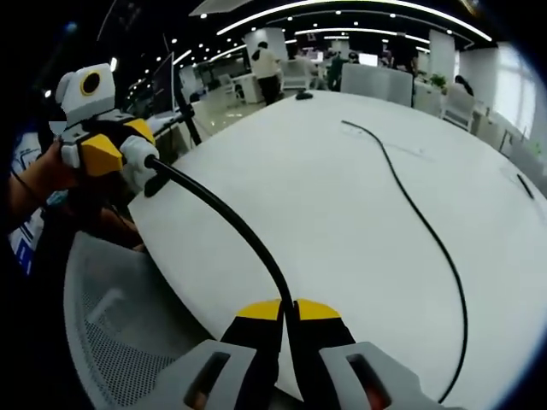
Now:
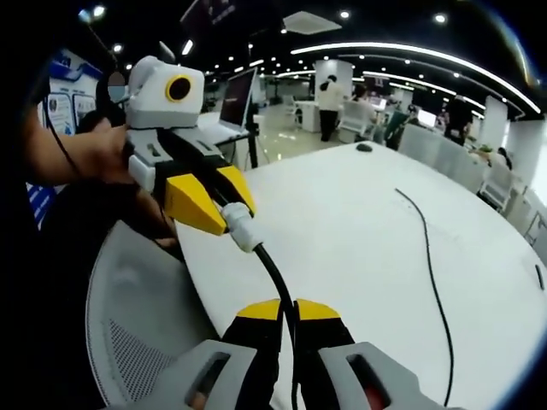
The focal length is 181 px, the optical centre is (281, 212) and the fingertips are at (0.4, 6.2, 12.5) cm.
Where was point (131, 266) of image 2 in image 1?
[96, 269]
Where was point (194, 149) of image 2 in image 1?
[109, 122]
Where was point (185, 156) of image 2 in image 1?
[100, 127]
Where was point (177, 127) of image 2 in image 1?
[97, 114]
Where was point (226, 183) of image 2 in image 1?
[129, 129]
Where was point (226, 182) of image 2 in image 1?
[130, 128]
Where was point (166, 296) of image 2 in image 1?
[135, 289]
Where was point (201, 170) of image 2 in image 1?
[111, 131]
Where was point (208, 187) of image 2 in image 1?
[113, 138]
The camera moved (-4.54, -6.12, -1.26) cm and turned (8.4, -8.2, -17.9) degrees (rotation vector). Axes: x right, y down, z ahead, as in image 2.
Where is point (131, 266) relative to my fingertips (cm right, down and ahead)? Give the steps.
Match in image 1: (96, 269)
Lens distortion: too large to triangulate
Depth by eye ≈ 20.7 cm
Right of the camera ≈ -24.3 cm
Down from the camera ≈ 8.8 cm
From the fingertips = (right, down, depth) - fingertips = (-24.3, 8.8, 20.7) - (0.4, 6.2, 12.5) = (-24.7, 2.6, 8.2) cm
If I closed now, would that point be between the fingertips? no
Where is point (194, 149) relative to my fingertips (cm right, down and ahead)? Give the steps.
Match in image 1: (109, 122)
Lens distortion: too large to triangulate
Depth by eye ≈ 13.8 cm
Right of the camera ≈ -7.6 cm
Down from the camera ≈ -5.4 cm
From the fingertips = (right, down, depth) - fingertips = (-7.6, -5.4, 13.8) - (0.4, 6.2, 12.5) = (-8.0, -11.6, 1.3) cm
If I closed now, would that point be between the fingertips? no
